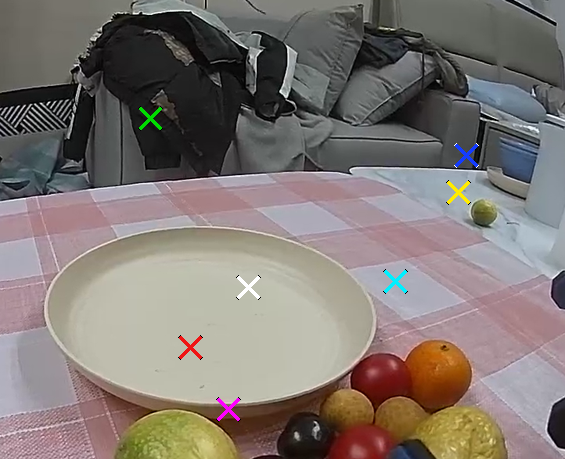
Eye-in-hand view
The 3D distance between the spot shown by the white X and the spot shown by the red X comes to 8.0 cm.
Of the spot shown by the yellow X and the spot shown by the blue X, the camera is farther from the spot shown by the blue X.
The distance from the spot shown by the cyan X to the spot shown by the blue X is 157.3 cm.
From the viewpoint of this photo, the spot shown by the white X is 33.5 cm away.
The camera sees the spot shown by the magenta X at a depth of 19.5 cm.
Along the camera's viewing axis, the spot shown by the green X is 106.8 cm out.
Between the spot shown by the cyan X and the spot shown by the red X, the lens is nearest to the spot shown by the red X.
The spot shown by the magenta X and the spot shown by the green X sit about 97.6 cm from each other.
